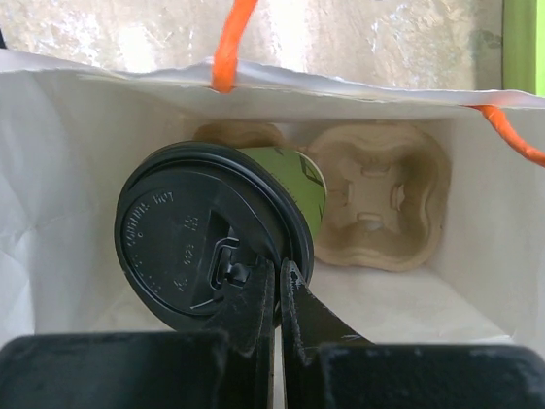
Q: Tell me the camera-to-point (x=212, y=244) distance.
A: 15.4 centimeters
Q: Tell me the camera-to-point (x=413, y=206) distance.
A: 29.4 centimeters
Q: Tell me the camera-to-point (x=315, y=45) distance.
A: 35.2 centimeters
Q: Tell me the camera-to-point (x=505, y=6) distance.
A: 33.8 centimeters
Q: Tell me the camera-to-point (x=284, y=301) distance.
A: 9.6 centimeters
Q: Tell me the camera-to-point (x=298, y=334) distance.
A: 7.4 centimeters
